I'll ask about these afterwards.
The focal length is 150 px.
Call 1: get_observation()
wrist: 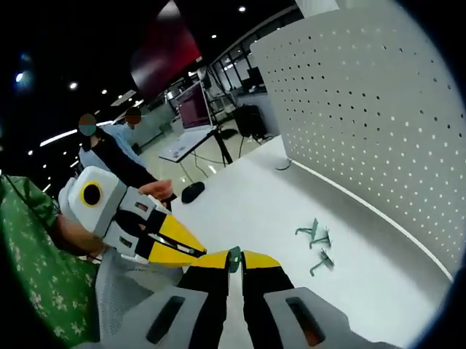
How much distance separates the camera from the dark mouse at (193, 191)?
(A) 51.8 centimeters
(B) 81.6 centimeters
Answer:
A
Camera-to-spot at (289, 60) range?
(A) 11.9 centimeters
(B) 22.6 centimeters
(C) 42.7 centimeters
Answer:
B
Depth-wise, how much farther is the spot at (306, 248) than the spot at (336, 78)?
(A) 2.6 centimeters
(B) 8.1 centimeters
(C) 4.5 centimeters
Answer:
B
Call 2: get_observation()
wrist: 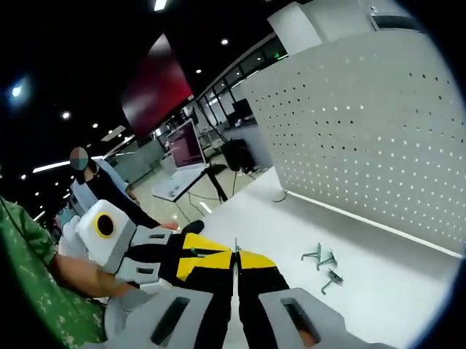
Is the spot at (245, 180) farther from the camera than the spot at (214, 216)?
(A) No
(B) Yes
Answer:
B
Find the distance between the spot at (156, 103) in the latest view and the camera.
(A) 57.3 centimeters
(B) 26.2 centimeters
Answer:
A
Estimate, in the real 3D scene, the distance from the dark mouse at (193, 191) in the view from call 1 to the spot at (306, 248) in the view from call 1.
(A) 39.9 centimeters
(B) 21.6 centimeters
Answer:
A
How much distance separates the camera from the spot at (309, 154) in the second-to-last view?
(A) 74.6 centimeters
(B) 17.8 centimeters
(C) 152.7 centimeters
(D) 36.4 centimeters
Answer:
D
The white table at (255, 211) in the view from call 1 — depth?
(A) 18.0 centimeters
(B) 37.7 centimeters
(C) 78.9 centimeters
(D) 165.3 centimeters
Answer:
B
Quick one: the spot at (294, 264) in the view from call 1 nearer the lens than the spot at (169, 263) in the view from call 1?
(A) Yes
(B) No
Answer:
B
